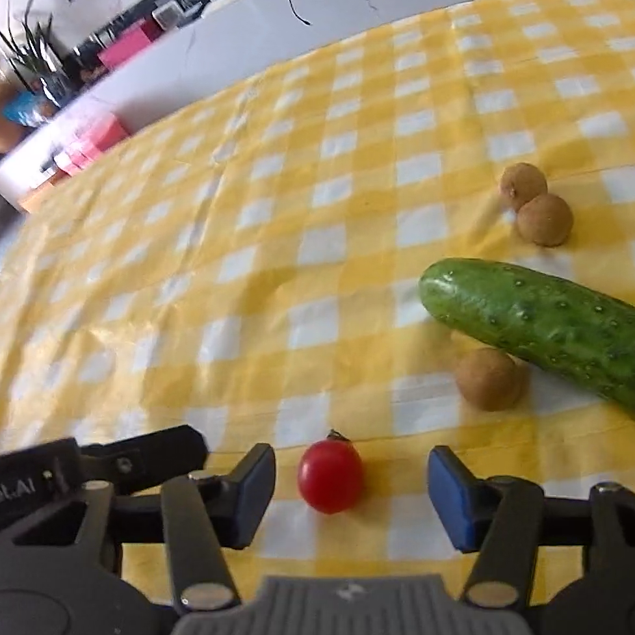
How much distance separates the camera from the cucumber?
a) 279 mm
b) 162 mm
b

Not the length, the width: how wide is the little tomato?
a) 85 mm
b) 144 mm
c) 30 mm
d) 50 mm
c

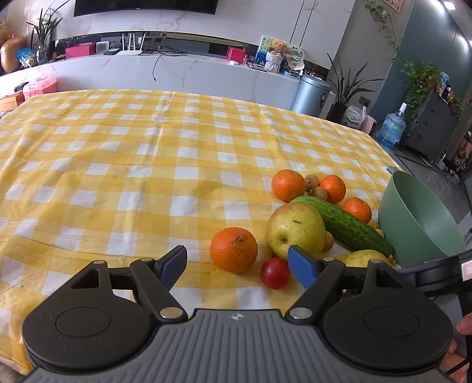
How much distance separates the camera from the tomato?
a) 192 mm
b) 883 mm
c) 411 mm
a

